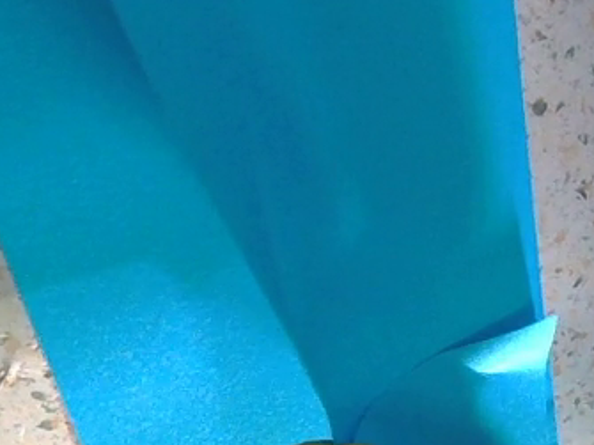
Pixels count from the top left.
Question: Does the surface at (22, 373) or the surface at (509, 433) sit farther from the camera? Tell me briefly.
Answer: The surface at (509, 433), it's more distant.

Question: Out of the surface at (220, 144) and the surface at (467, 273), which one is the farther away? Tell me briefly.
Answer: It would be the surface at (467, 273).

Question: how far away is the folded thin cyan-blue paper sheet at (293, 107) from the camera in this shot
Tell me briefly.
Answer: Roughly 110 mm from the viewpoint.

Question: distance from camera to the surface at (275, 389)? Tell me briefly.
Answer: Roughly 125 mm.

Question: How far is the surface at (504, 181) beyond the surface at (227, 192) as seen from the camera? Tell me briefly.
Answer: Approximately 25 mm.

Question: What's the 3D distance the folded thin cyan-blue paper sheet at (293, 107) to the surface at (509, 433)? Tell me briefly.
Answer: About 92 mm.

